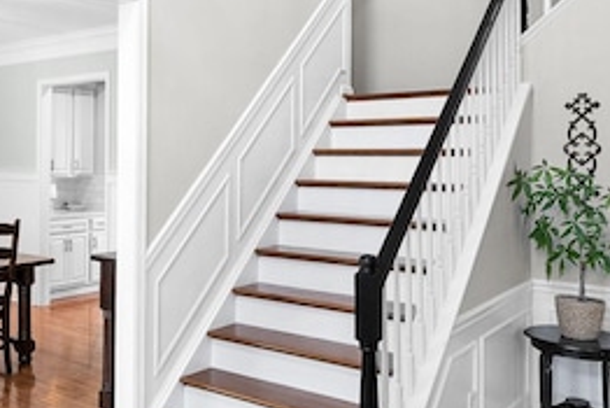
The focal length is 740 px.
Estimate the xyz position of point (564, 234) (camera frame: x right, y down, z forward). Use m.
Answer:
(1.31, 0.16, 4.34)

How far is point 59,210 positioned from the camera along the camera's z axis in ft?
27.7

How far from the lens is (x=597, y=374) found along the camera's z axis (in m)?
4.57

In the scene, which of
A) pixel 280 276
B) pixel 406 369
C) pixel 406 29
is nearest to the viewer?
pixel 406 369

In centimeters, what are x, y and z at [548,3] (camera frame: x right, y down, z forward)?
(133, -115, 465)

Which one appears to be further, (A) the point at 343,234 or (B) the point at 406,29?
(B) the point at 406,29

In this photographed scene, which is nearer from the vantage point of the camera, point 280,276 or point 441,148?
point 441,148

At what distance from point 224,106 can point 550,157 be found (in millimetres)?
1931

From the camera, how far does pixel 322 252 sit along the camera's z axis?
13.4ft

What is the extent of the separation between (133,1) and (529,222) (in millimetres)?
2620

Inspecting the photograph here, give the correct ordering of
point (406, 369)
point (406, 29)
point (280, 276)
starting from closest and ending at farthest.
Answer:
point (406, 369) < point (280, 276) < point (406, 29)

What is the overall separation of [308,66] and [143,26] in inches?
56.2

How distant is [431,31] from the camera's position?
5.93 m

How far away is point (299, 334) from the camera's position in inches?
147

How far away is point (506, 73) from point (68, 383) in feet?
10.7

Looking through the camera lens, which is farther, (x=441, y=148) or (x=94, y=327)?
(x=94, y=327)

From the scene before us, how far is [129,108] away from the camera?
332 centimetres

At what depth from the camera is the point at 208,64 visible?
3709mm

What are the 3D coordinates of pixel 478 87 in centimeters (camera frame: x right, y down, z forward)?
(81, -58, 393)

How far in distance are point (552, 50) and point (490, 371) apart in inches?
72.6

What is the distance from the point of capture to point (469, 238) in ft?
12.6

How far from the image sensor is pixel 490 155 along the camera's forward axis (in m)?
4.17

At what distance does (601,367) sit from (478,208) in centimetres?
120
